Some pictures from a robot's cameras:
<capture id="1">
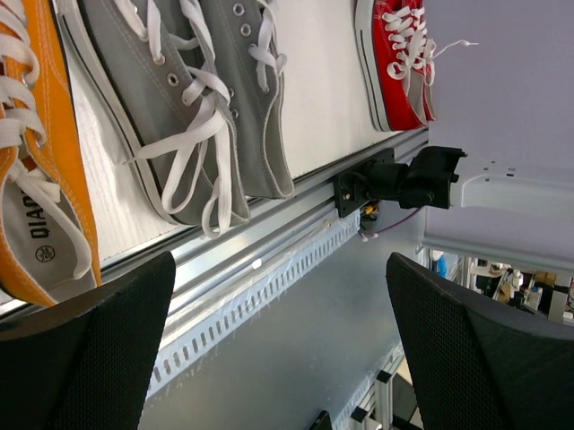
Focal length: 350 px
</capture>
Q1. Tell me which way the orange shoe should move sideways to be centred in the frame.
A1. right

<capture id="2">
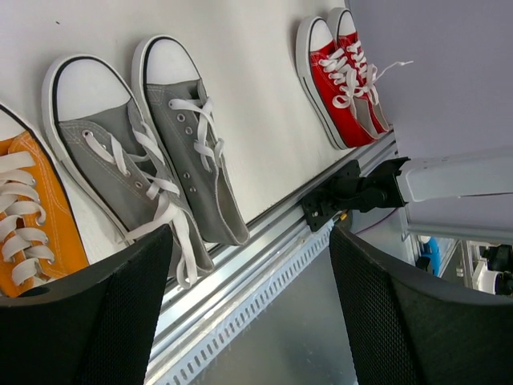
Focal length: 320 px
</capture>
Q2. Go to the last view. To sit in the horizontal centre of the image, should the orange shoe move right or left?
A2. right

